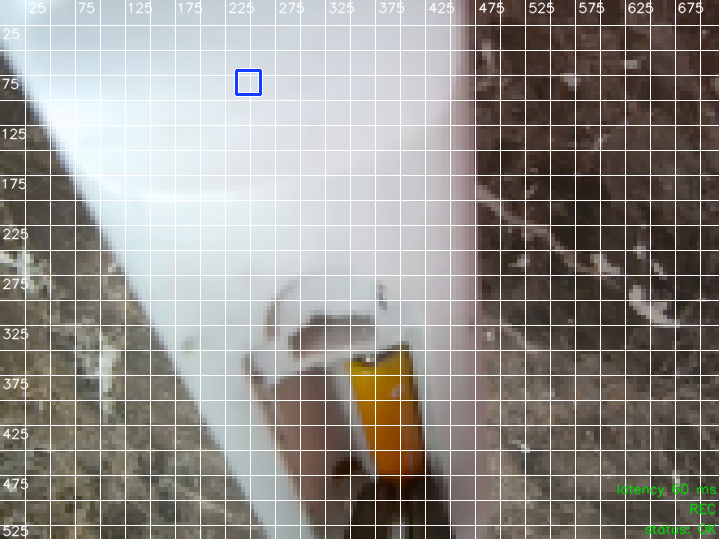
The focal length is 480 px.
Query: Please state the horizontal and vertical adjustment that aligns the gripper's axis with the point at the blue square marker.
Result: The offset is 1.4 cm left and 7.8 cm up.
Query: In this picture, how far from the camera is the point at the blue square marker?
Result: I'd say 5.0 cm.
